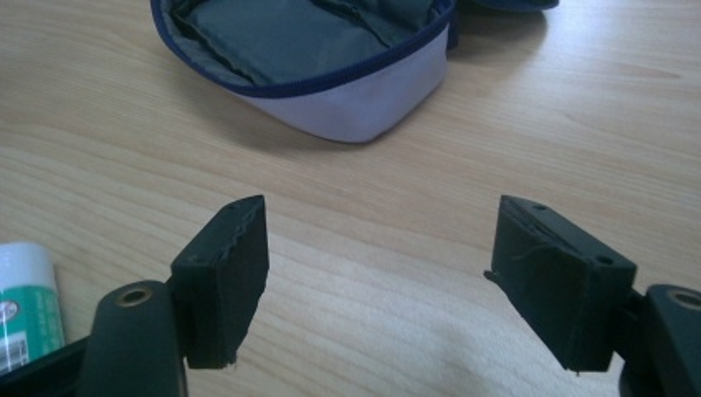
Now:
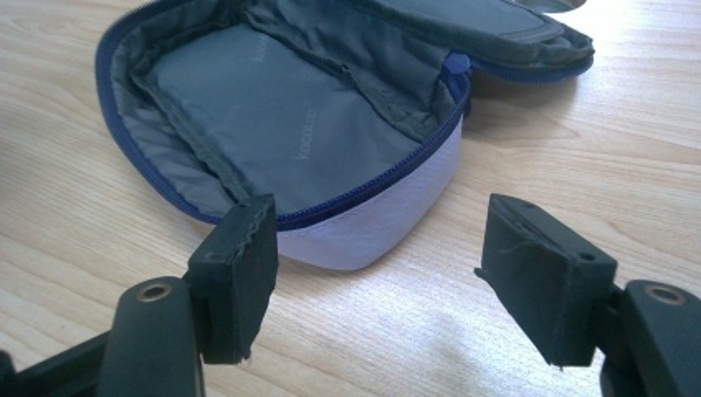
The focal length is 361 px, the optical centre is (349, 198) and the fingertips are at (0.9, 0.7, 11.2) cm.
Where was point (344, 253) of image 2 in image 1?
[353, 122]
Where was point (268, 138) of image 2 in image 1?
[290, 58]
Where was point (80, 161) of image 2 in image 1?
[129, 80]
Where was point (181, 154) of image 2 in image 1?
[219, 64]
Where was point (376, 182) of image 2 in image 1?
[376, 59]
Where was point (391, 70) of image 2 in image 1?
[392, 7]
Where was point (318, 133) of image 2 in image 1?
[332, 54]
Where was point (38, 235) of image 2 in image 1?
[96, 130]
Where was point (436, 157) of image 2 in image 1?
[426, 50]
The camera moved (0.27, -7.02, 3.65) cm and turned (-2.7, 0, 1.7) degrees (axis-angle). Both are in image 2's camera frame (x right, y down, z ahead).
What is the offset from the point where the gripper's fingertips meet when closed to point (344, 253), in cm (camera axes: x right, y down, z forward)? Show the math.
In image 1: (353, 122)
Lens distortion: small
Corrected for the turn = (353, 122) rotated by (2.7, 0, -1.7) degrees = (351, 104)
Shift in y = 104 − 253 = -149 px
Pixels from centre = 104 − 198 = -94 px
Depth = (focal length × move down − pixels from centre × move ahead) / shift = (361 × (-7.02) − (-94) × 3.65) / (-149) = (-2534.22 − (-343.1)) / (-149) = -2191.12 / (-149) = 14.7 cm
Right of the camera = (x − centre x) × depth / focal length = (344 − 349) × 14.7 / 361 = -0.2 cm
Down from the camera = (y − centre y) × depth / focal length = (253 − 198) × 14.7 / 361 = 2.2 cm
From the fingertips = (right, down, depth) − fingertips = (-0.2, 2.2, 14.7) − (0.9, 0.7, 11.2) = (-1.1, 1.5, 3.5) cm
Between the fingers? no
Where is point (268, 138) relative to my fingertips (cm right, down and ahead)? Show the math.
In image 1: (290, 58)
Lens distortion: small
Corrected for the turn = (290, 58) rotated by (2.7, 0, -1.7) degrees = (284, 40)
Shift in y = 40 − 138 = -98 px
Pixels from centre = 40 − 198 = -158 px
Depth = (focal length × move down − pixels from centre × move ahead) / shift = (361 × (-7.02) − (-158) × 3.65) / (-98) = (-2534.22 − (-576.7)) / (-98) = -1957.52 / (-98) = 20.0 cm
Right of the camera = (x − centre x) × depth / focal length = (268 − 349) × 20.0 / 361 = -4.5 cm
Down from the camera = (y − centre y) × depth / focal length = (138 − 198) × 20.0 / 361 = -3.3 cm
From the fingertips = (right, down, depth) − fingertips = (-4.5, -3.3, 20.0) − (0.9, 0.7, 11.2) = (-5.4, -4.0, 8.8) cm
Between the fingers? no
